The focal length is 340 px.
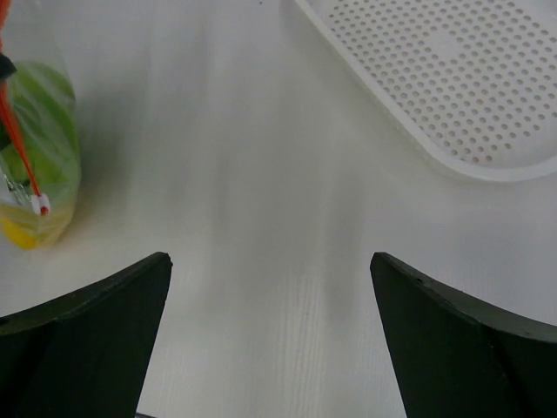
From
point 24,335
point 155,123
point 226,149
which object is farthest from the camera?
point 155,123

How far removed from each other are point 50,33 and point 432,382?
0.703 m

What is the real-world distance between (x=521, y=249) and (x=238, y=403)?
31.5 centimetres

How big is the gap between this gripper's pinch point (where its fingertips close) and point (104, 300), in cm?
7.2

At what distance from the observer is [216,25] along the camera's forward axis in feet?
1.527

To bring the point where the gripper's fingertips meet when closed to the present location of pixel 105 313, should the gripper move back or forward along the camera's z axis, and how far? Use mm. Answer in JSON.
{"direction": "back", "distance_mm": 57}

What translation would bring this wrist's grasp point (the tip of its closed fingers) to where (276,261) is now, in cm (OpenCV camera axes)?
(0.1, 3.4, 22.2)

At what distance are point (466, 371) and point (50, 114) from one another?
1.428 feet

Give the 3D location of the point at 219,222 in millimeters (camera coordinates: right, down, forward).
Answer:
(-68, 12, 398)

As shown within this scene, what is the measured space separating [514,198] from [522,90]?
11.4 cm

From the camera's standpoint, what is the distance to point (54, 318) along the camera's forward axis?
77 millimetres

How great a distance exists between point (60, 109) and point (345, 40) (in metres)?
0.339

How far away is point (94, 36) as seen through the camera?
1.717 ft

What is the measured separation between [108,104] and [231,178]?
0.234 metres

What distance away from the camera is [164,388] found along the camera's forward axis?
37.2 centimetres

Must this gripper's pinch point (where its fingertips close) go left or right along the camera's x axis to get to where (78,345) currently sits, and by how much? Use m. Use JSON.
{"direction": "left", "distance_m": 0.044}

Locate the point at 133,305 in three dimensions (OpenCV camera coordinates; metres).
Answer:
(-0.047, 0.030, 0.111)

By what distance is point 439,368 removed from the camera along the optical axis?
0.292 ft

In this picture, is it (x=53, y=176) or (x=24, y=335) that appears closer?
(x=24, y=335)

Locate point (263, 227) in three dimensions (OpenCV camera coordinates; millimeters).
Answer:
(-17, 18, 383)

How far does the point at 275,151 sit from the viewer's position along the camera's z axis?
1.313 ft

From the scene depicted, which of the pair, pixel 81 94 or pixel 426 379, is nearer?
pixel 426 379

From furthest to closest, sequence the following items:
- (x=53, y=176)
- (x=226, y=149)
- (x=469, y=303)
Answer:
(x=226, y=149)
(x=53, y=176)
(x=469, y=303)

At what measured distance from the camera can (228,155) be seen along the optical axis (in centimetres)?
41.5

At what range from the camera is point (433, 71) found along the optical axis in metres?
0.370

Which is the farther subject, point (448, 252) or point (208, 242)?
point (208, 242)

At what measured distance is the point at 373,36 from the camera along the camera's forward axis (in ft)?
1.311
